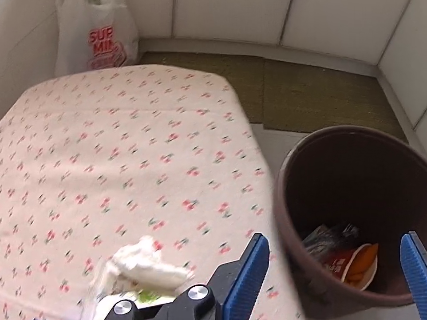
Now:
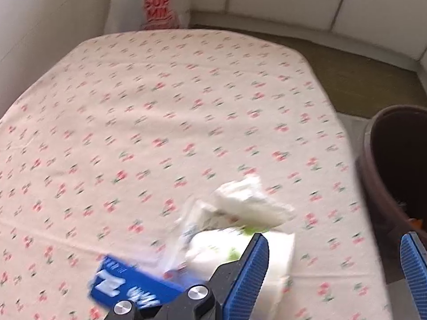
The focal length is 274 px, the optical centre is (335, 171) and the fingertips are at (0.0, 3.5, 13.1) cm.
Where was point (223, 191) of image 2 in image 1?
[120, 256]
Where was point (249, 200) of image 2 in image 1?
[137, 268]
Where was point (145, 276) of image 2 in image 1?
out of view
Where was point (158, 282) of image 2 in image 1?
out of view
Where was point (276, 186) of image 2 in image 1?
[183, 240]
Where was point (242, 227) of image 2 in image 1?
[139, 292]
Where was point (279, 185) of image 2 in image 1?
[187, 239]
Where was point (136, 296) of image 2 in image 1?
out of view
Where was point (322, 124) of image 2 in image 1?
[239, 162]
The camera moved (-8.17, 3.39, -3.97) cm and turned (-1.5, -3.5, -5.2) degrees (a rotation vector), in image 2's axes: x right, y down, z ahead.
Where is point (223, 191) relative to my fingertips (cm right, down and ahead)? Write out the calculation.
Same point in image 1: (120, 256)
Lens distortion: too large to triangulate
Estimated depth ≈ 22.3 cm
Right of the camera ≈ -9.7 cm
Down from the camera ≈ 1.8 cm
Offset = (right, down, depth) - fingertips = (-9.7, 1.8, 22.3) - (0.0, 3.5, 13.1) = (-9.7, -1.7, 9.2) cm
Between the fingers? no
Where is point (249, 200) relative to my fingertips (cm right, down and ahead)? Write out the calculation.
Same point in image 1: (137, 268)
Lens distortion: too large to triangulate
Estimated depth ≈ 21.9 cm
Right of the camera ≈ -7.1 cm
Down from the camera ≈ 2.4 cm
Offset = (right, down, depth) - fingertips = (-7.1, 2.4, 21.9) - (0.0, 3.5, 13.1) = (-7.1, -1.1, 8.8) cm
Between the fingers? no
